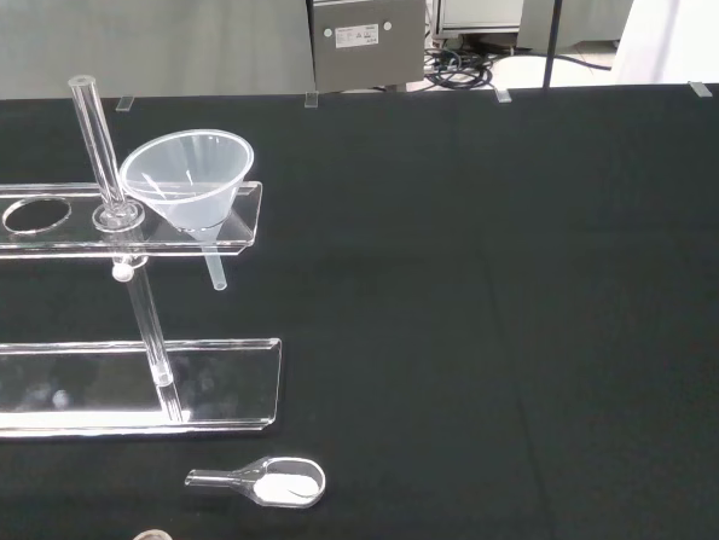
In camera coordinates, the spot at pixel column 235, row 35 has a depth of 164 cm.
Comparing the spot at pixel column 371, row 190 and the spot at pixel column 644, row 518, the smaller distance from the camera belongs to the spot at pixel column 644, row 518.
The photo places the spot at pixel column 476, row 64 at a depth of 233 cm.
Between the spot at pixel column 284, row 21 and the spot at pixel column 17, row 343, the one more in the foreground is the spot at pixel column 17, row 343.
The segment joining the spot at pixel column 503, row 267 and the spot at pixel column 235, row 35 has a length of 110 cm.
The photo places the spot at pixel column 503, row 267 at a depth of 76 cm.
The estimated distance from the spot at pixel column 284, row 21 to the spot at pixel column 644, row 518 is 138 cm.
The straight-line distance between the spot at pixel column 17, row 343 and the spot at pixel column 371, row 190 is 41 cm.
